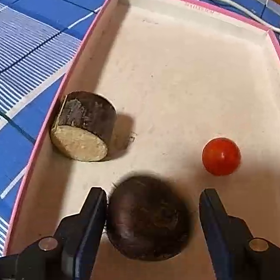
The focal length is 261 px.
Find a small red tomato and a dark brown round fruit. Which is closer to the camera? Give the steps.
Small red tomato: at (221, 155), depth ≈ 16.0 cm
Dark brown round fruit: at (148, 218), depth ≈ 10.4 cm
Depths: 10.4 < 16.0
Closer to the camera: dark brown round fruit
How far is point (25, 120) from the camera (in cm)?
16.6
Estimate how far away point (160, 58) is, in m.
0.235
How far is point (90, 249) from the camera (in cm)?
8.1
